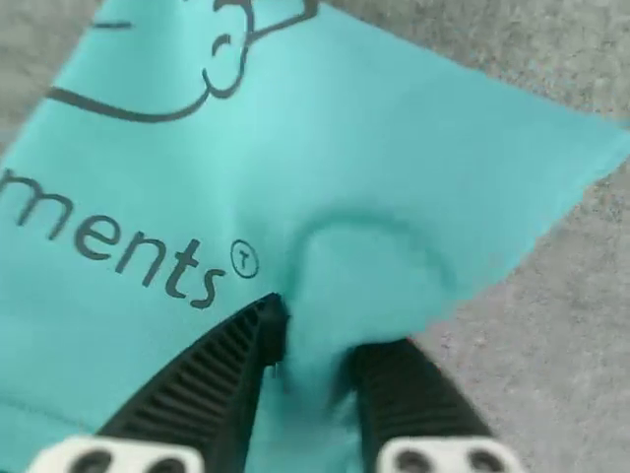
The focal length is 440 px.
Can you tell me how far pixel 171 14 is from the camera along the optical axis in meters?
0.148

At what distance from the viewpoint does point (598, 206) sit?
241 mm

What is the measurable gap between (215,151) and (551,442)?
25.5 centimetres

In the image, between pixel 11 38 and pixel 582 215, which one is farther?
pixel 582 215

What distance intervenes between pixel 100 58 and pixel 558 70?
0.202 meters

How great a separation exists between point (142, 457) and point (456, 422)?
2.21 inches

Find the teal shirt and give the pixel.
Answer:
[296,148]

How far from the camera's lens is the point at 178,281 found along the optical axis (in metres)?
0.156

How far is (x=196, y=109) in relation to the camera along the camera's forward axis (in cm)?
15.2

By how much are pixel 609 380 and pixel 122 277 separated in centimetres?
27.9

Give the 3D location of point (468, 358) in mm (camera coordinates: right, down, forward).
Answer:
(75, 64, 234)

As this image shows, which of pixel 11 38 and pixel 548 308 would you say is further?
pixel 548 308

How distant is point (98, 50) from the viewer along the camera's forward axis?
143 mm

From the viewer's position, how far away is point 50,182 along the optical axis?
142 mm

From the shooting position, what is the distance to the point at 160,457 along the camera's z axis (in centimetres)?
7.3

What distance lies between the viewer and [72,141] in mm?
143

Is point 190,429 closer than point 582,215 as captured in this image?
Yes

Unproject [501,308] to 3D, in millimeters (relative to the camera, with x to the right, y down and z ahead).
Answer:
(93, 38, 235)
